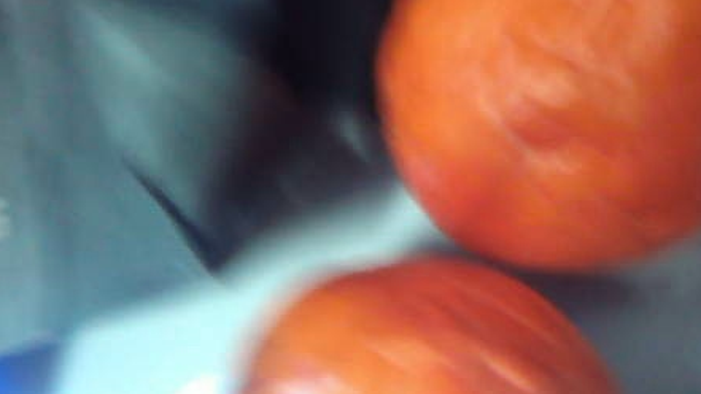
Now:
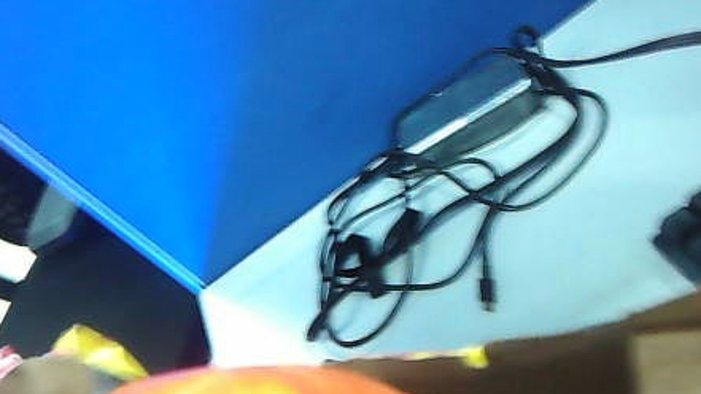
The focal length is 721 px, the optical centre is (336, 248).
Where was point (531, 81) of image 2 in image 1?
out of view
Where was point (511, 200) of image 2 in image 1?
out of view
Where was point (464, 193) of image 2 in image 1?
out of view
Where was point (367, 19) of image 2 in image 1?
out of view
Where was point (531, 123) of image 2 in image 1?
out of view
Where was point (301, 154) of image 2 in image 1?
out of view
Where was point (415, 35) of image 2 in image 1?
out of view
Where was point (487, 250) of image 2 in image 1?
out of view
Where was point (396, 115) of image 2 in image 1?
out of view
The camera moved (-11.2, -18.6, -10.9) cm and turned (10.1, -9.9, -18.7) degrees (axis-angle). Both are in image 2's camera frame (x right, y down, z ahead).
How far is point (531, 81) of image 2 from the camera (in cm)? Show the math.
Match in image 1: out of view, so can't triangulate
Depth by eye ≈ 54.6 cm
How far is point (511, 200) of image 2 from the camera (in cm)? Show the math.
Match in image 1: out of view, so can't triangulate
Depth by eye ≈ 52.5 cm
